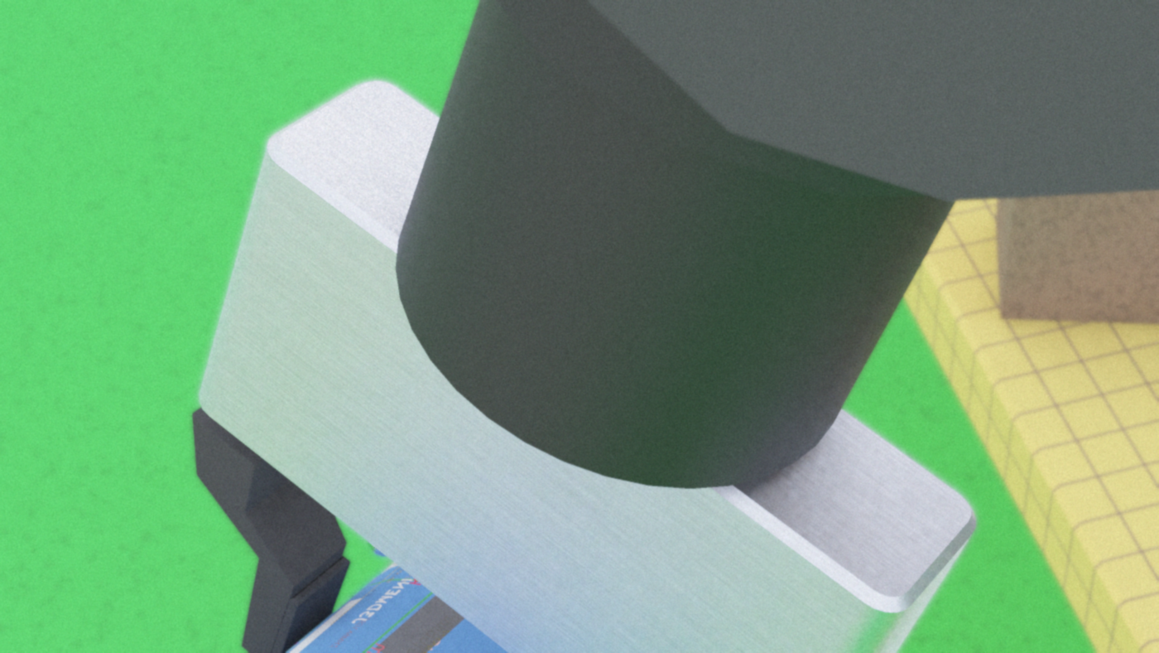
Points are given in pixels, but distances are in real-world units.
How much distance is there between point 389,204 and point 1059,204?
0.352 metres

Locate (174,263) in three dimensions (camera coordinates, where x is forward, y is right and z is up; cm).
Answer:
(184.7, -32.3, 5.0)

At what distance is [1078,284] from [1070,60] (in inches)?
17.80

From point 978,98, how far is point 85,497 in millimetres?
1512

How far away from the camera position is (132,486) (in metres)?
1.679

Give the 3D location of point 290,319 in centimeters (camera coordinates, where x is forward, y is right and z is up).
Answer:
(34.1, -4.3, 0.1)

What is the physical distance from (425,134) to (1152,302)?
374 millimetres

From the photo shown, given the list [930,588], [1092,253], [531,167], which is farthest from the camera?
[1092,253]

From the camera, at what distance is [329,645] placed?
376mm

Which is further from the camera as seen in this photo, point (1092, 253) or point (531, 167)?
point (1092, 253)

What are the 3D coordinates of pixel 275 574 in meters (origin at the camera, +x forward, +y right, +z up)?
(0.383, -0.050, -0.041)

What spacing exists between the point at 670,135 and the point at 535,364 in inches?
1.94

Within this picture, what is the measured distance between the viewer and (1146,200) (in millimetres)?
636

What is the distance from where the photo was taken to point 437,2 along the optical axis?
6.806 ft

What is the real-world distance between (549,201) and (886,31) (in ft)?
0.227

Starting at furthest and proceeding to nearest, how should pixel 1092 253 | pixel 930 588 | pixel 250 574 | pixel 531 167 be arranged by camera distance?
pixel 250 574, pixel 1092 253, pixel 930 588, pixel 531 167

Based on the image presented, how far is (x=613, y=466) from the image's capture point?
0.970 ft

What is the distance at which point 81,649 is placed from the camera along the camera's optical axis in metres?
1.576

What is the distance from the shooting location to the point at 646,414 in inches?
11.38

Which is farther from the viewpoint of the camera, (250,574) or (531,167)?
(250,574)

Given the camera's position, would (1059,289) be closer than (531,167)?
No

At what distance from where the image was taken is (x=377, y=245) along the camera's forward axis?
323 millimetres

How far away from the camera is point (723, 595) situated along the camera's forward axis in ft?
1.035
